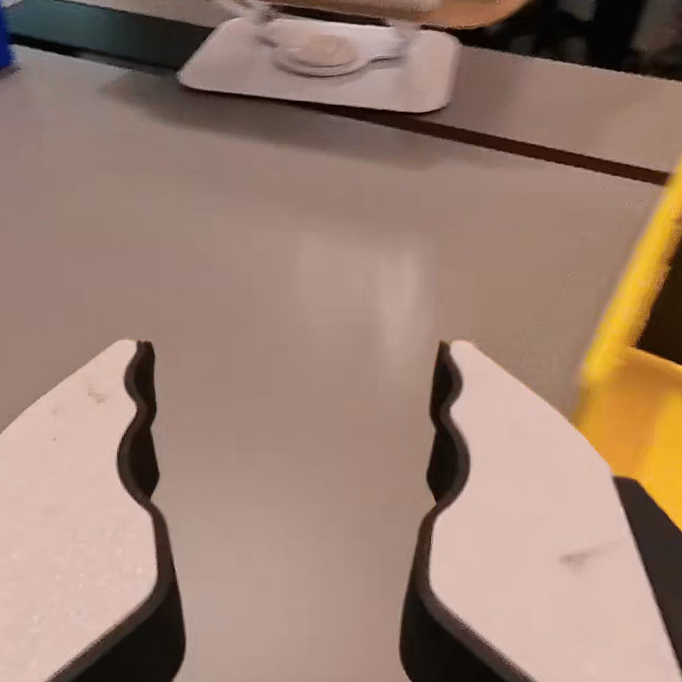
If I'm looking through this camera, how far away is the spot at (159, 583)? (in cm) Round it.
Approximately 7 centimetres.
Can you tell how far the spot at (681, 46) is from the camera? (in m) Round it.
I'd estimate 2.43 metres.
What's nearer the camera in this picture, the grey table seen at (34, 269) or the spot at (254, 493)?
The closer one is the spot at (254, 493).
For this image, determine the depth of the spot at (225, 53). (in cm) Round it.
It's 57 centimetres away.
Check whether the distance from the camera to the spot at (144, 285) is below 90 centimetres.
Yes
